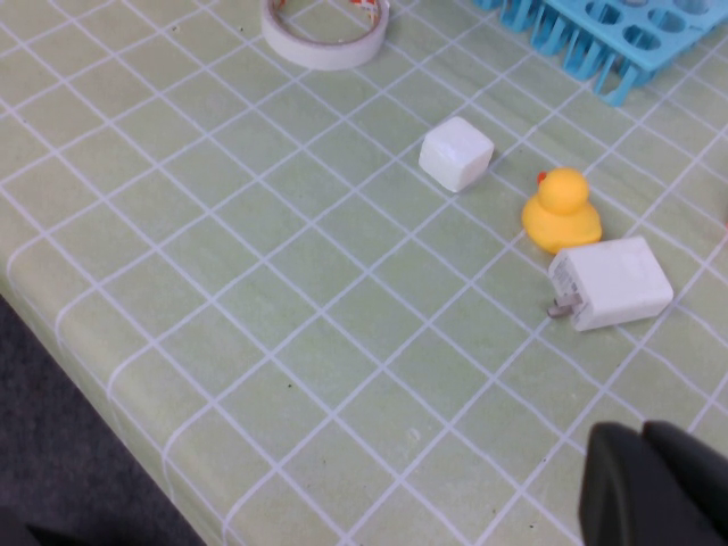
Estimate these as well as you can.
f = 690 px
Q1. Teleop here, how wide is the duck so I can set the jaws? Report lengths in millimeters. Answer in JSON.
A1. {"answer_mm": 42}

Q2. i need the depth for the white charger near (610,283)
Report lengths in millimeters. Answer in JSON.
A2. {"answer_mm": 399}

